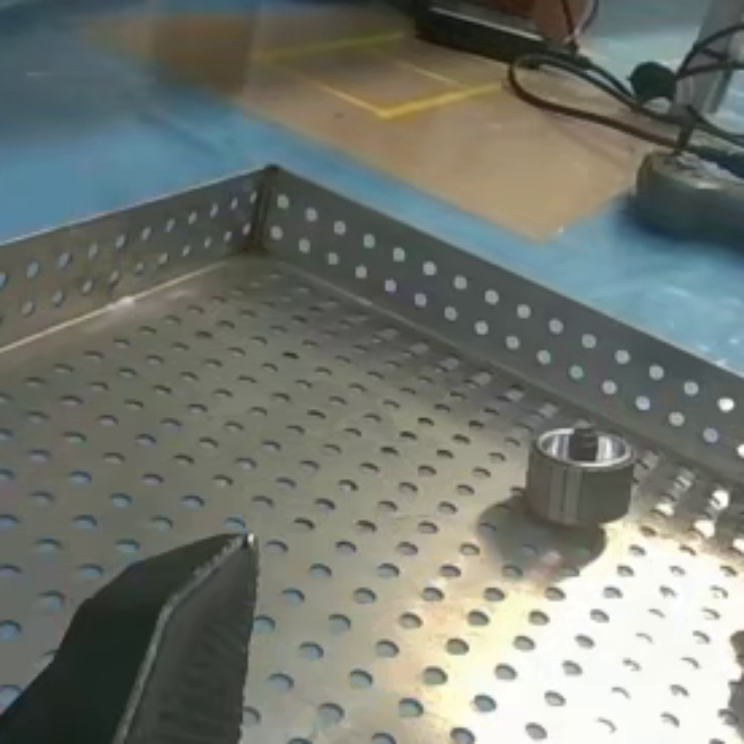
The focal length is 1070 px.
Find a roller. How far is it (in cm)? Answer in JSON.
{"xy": [578, 473], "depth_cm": 34.4}
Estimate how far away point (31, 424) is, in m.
0.322
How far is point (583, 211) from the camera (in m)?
0.646
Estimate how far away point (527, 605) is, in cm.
31.8
